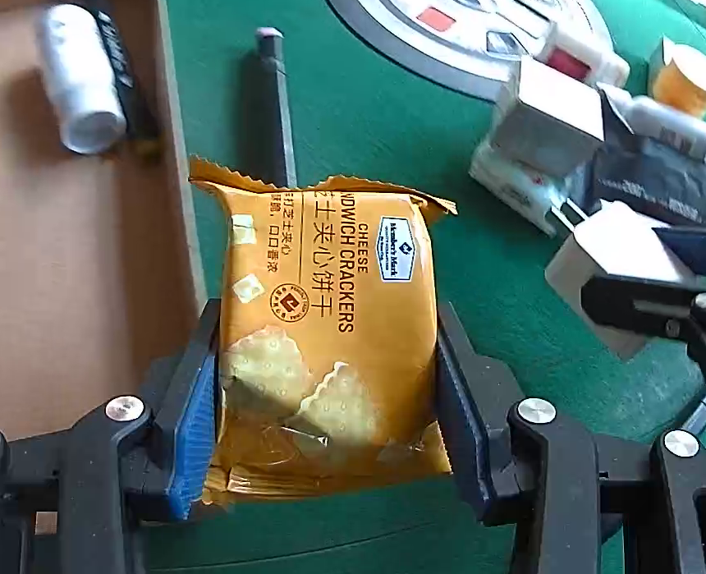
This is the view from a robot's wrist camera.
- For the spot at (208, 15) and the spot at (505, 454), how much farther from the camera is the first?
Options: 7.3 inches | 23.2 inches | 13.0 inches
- 7.3 inches
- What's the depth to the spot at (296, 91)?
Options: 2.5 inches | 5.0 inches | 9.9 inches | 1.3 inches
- 9.9 inches
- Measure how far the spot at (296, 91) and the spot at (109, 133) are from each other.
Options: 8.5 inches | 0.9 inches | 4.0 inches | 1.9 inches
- 4.0 inches
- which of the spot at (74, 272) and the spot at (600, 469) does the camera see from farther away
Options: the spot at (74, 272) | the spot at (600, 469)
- the spot at (74, 272)
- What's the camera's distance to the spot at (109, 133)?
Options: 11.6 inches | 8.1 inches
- 8.1 inches
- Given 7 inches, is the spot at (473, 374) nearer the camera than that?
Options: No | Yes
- Yes
